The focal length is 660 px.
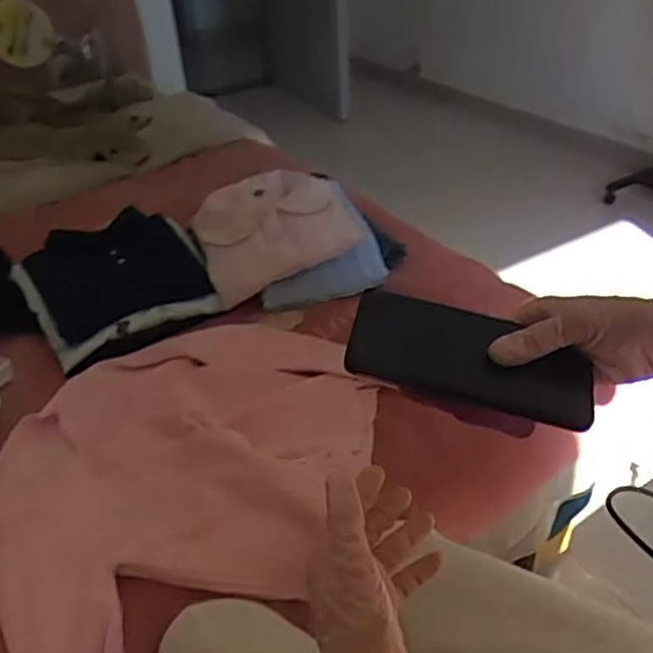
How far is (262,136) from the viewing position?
64.36 inches

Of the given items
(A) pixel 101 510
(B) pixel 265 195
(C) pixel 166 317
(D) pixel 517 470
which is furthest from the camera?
(B) pixel 265 195

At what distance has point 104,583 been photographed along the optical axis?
0.654m

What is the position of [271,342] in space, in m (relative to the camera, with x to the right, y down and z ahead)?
(-0.077, 0.023, 0.932)

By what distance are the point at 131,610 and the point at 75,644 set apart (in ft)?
0.185

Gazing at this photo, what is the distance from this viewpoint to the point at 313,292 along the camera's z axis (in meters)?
1.012

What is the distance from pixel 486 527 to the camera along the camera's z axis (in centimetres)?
79.1

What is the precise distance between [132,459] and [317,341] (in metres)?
0.299

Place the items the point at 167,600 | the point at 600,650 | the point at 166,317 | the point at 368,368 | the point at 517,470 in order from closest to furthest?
the point at 368,368 < the point at 600,650 < the point at 167,600 < the point at 517,470 < the point at 166,317

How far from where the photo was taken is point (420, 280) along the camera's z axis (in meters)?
1.021

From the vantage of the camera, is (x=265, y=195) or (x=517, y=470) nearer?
(x=517, y=470)

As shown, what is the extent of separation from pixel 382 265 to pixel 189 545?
1.809 feet

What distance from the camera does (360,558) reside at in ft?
1.188

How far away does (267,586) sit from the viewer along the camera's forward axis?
0.664 meters

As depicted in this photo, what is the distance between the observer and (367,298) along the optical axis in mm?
462

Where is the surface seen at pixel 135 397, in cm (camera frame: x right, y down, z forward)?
(-24.3, 9.0, 84.5)

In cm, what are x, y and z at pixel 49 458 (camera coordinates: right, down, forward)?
(-31.9, 15.3, 76.3)

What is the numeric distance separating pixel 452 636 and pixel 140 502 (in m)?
0.358

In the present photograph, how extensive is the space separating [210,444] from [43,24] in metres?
1.506

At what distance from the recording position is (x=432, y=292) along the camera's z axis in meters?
1.018

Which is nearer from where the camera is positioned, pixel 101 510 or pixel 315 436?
pixel 101 510

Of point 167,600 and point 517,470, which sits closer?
point 167,600
